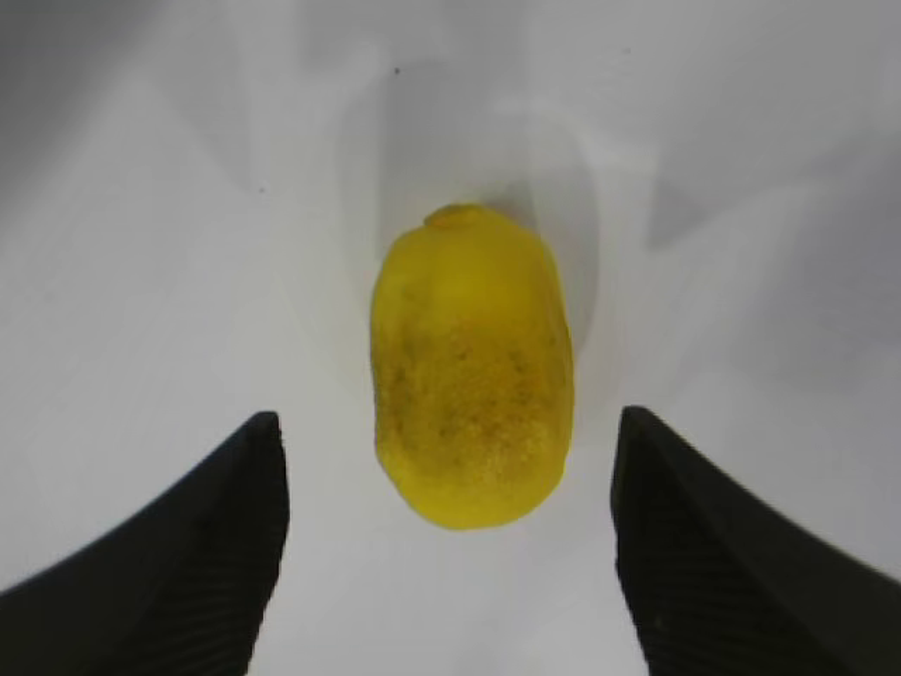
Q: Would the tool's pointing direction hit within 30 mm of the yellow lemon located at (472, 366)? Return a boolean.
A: true
